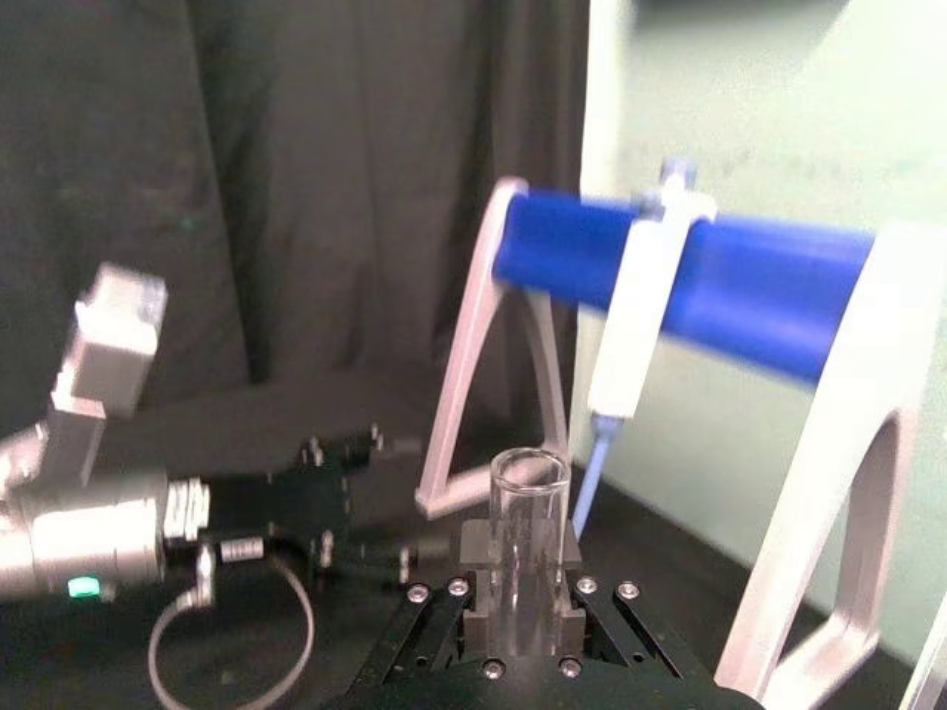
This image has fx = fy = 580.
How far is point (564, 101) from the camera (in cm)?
78.3
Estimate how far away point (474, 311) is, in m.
0.470
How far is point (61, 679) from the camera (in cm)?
34.9
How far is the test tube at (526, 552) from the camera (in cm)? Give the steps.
Actual size ≈ 1.7 cm
Opposite edges: (489, 551), (562, 554)
Apparent size = √((562 - 489)² + (554 - 551)²) = 73 px
Distance from the camera = focal length × actual size / apparent size = 580 × 1.7 / 73 = 13.5 cm
